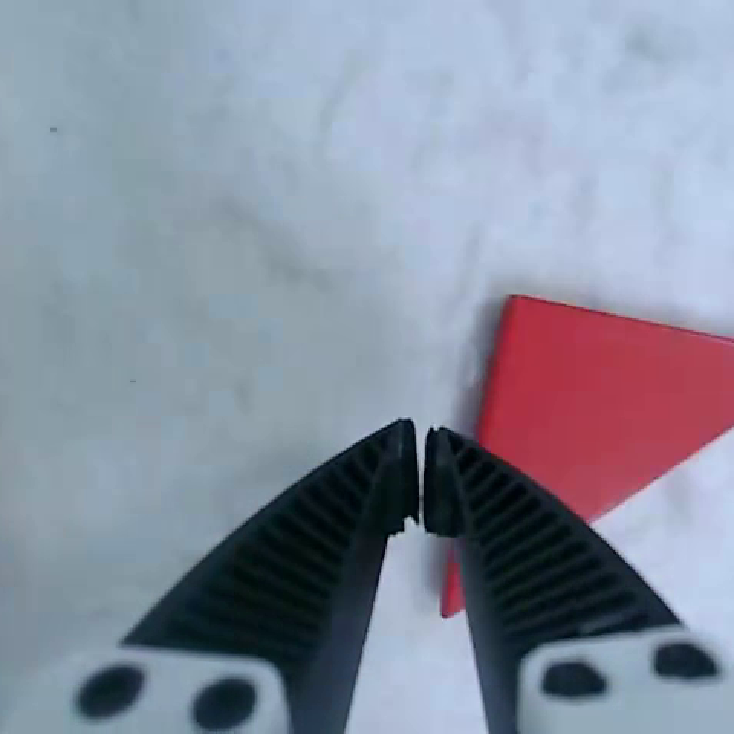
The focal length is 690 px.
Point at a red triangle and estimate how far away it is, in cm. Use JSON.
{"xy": [607, 413], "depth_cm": 14.8}
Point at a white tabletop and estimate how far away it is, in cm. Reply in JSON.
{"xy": [196, 185], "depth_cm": 14.4}
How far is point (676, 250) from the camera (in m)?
0.148
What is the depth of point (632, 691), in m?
0.071
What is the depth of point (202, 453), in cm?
14.4
